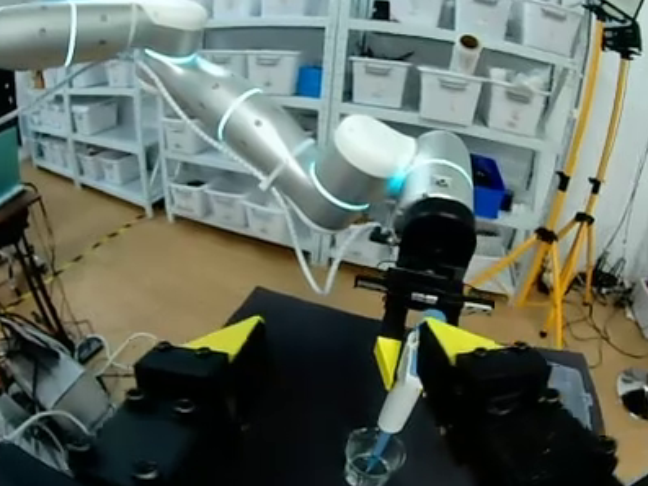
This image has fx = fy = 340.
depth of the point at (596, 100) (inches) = 56.9
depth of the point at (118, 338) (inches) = 55.6
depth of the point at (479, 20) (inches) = 46.7
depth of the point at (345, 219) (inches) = 18.9
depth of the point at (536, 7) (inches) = 39.9
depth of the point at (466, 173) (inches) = 16.2
